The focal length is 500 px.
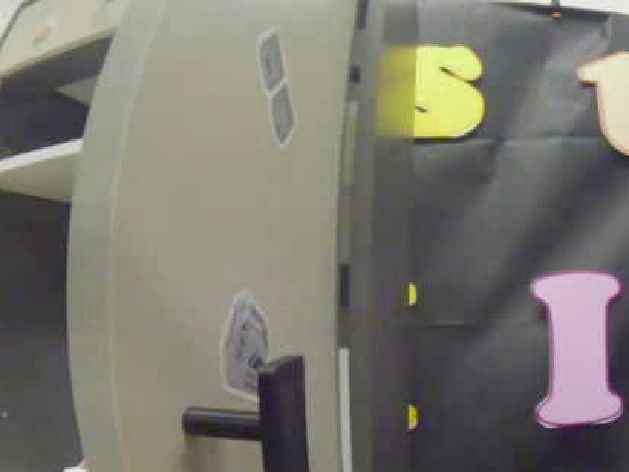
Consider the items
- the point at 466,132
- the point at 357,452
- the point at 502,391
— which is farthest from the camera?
the point at 466,132

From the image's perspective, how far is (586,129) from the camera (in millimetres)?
812

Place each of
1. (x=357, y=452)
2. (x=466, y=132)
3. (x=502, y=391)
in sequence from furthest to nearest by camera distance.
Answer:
(x=466, y=132) > (x=502, y=391) > (x=357, y=452)

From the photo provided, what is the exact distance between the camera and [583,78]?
83.3 cm

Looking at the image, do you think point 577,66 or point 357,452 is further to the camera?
point 577,66

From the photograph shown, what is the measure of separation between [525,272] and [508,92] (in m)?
0.410

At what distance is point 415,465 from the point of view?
0.777 meters

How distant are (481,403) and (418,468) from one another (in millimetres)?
180

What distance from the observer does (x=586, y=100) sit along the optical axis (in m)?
0.823

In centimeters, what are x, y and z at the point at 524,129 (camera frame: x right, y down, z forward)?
(37.7, -24.3, 85.3)

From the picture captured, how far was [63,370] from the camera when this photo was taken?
2.164 ft

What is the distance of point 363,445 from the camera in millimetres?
326

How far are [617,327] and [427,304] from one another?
1.129 ft

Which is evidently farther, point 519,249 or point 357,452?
point 519,249

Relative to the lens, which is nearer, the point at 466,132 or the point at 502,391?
the point at 502,391

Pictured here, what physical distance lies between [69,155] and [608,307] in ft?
2.776

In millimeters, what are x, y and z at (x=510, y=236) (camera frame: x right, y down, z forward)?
(342, -6, 820)

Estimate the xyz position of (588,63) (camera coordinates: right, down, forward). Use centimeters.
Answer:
(51.5, -43.1, 83.8)

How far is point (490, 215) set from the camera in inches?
33.13

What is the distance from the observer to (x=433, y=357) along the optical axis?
2.675 ft

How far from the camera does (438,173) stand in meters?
0.893

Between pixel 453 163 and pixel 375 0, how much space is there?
21.94 inches

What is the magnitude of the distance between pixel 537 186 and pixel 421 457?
60.1cm
